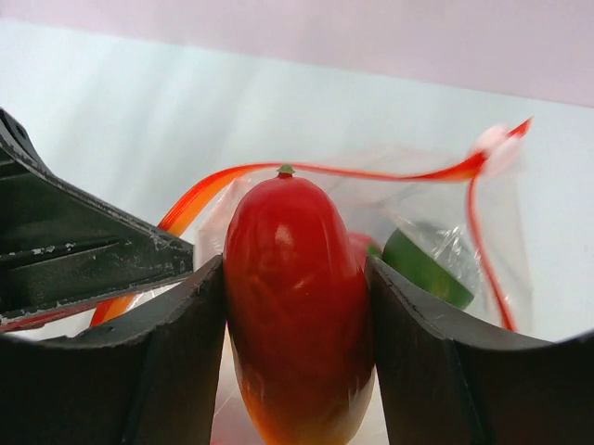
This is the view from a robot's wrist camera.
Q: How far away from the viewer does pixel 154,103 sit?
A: I'd estimate 44.4 cm.
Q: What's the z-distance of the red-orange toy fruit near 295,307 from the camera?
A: 11.5 cm or so.
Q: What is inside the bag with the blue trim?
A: The trim is red-orange; green and reddish items are inside.
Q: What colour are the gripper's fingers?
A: Black
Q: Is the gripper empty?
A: No, it is holding a shiny, rounded object.
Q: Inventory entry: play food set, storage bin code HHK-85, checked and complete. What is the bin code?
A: The storage bin code is HHK-85.
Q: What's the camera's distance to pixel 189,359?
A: Approximately 9.3 cm.
